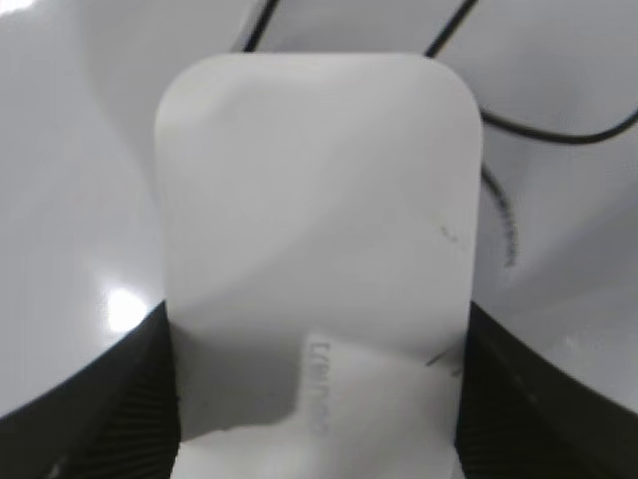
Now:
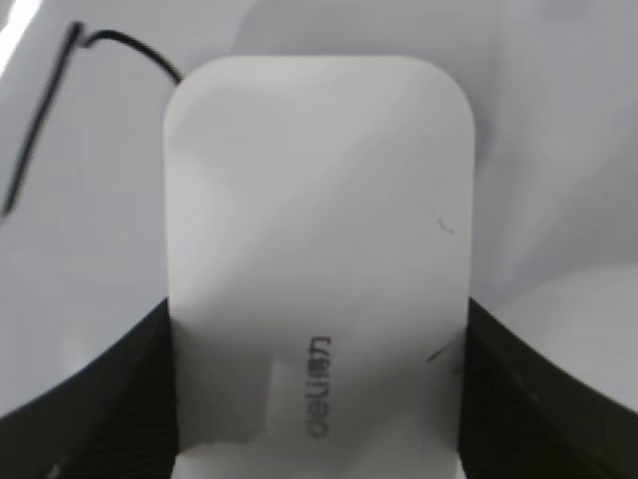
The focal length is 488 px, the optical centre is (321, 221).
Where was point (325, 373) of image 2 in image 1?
moved
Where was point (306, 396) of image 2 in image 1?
moved
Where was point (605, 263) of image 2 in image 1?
out of view
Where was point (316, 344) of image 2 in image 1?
moved
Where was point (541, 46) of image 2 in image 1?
out of view
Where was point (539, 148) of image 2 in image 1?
out of view
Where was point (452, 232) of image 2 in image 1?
moved
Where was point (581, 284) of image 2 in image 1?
out of view
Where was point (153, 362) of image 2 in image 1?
on the gripper
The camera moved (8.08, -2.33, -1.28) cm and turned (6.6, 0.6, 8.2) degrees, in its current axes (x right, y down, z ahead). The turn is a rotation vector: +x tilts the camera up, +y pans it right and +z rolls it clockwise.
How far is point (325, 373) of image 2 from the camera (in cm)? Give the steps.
Same point in image 1: it moved, so can't triangulate
Depth ≈ 9.9 cm
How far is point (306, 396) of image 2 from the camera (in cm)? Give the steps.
Same point in image 1: it moved, so can't triangulate
Depth ≈ 10.0 cm
